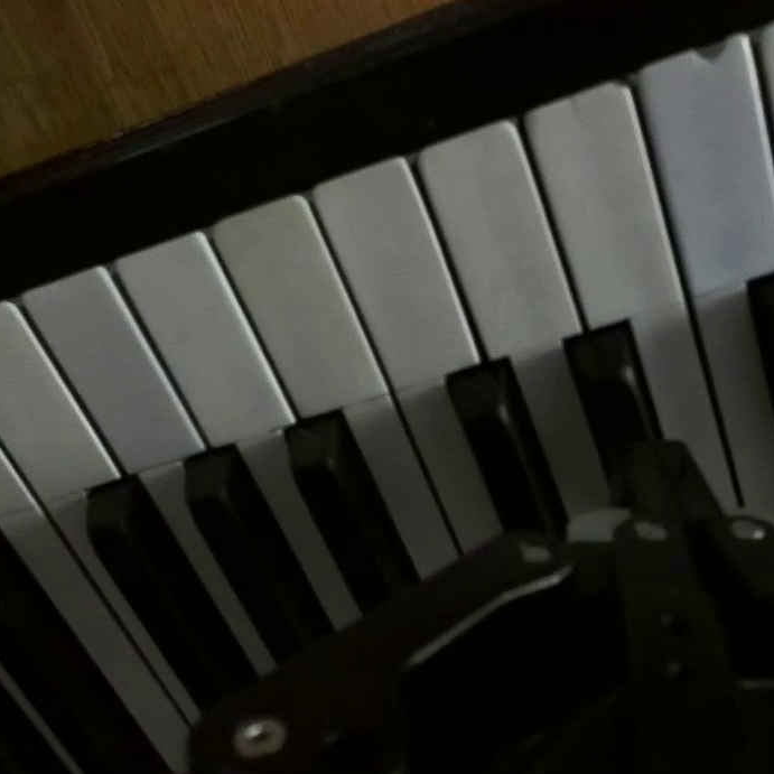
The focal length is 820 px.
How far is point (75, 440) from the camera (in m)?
0.195
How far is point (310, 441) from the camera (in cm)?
18.8
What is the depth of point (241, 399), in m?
0.189
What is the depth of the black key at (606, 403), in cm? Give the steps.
True size ≈ 1.4 cm
Edge pixels: (583, 410), (647, 393)
Apparent size = sqrt((647 - 583)^2 + (410 - 393)^2) = 66 px
Depth = focal length * true size / apparent size = 820 * 1.4 / 66 = 17.4 cm
